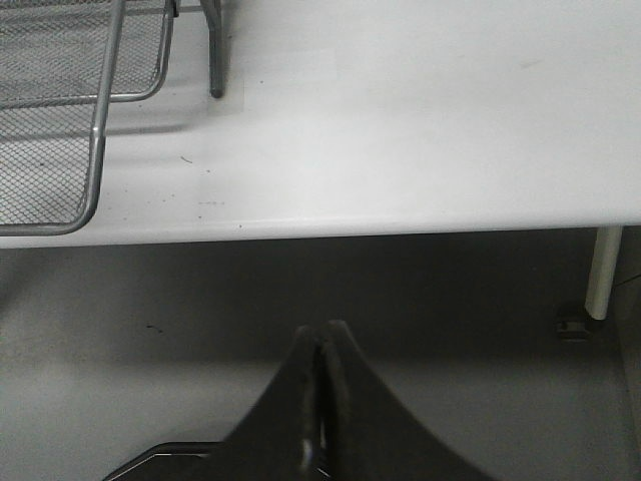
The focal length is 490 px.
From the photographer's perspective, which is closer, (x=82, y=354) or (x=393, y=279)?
(x=393, y=279)

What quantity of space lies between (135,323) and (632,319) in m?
0.974

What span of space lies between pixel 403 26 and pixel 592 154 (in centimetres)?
17.2

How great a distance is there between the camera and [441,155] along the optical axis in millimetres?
359

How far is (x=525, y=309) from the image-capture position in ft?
3.171

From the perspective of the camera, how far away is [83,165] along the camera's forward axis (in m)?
0.388

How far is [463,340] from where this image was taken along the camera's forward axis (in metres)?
0.967

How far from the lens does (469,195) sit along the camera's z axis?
1.141 feet

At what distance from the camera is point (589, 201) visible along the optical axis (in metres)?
0.337

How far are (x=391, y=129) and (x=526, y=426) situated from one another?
30.54 inches

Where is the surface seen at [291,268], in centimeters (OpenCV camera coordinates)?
(-5.3, 8.1, 101.3)

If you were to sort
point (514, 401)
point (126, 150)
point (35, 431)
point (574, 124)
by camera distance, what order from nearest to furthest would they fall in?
point (574, 124)
point (126, 150)
point (514, 401)
point (35, 431)

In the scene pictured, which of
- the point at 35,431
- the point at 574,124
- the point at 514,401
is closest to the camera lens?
the point at 574,124

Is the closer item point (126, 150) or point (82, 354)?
point (126, 150)

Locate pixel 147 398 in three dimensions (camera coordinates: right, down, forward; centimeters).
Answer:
(-36.1, 36.1, 105.8)

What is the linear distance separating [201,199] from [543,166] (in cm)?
24.7

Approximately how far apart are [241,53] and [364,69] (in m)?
0.101

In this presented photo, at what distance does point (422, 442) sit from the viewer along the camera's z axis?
6.7cm

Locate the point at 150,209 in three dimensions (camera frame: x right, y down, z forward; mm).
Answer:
(-126, -14, 373)

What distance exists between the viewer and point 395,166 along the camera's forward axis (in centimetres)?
36.1

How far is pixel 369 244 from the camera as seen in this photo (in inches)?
37.48

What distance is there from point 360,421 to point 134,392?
1.117 m

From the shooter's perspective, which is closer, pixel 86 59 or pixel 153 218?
pixel 153 218
